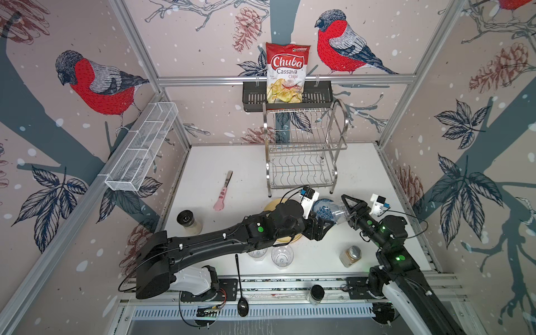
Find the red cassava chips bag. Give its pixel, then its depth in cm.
(287, 63), 84.2 cm
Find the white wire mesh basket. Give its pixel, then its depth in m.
(141, 145), 0.803 m
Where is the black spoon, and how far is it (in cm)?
(243, 309), 70.7 cm
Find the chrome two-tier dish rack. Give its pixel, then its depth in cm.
(303, 153), 111.9 cm
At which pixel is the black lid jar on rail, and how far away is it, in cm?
(317, 293), 65.2 cm
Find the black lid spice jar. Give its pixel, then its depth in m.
(185, 218), 0.812 m
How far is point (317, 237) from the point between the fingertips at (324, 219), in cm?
9.7
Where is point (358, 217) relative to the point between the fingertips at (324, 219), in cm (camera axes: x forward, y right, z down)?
-1.3, 10.7, -1.1
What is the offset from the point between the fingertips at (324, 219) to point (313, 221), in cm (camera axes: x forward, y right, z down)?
-9.5, -5.5, -2.1
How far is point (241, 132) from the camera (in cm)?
121.8
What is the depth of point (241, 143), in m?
1.27
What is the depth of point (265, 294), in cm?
73.9
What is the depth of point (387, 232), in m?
0.59
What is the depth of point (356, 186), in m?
1.07
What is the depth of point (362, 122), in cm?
117.7
